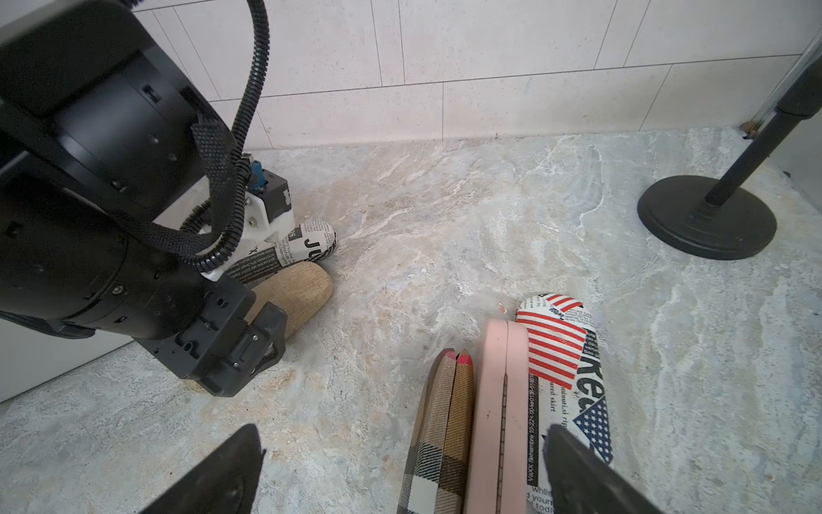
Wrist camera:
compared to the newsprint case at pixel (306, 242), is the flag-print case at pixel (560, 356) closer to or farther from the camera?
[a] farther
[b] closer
b
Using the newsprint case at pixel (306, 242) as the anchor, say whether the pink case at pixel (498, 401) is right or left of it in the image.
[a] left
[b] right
b
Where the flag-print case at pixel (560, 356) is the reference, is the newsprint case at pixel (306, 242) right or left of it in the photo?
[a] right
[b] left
b
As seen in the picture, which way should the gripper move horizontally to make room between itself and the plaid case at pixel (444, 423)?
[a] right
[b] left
b
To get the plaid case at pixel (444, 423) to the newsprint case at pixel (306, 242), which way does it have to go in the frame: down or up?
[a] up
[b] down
a
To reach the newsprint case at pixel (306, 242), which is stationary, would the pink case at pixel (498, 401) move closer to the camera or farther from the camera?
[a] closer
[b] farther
b
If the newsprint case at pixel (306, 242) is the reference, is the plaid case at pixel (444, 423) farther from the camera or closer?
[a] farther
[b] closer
b
